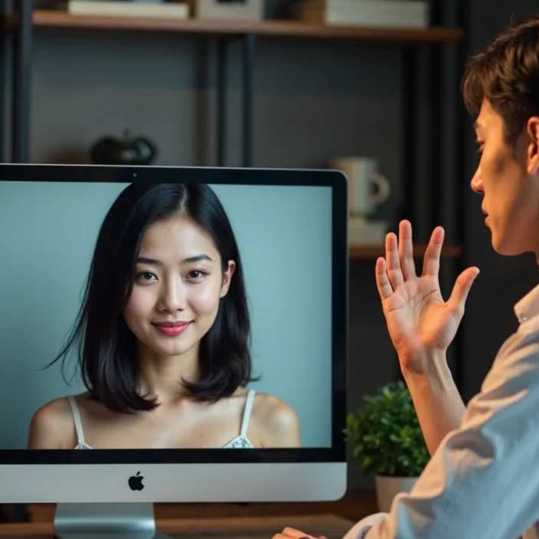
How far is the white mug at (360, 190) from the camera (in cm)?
264.6
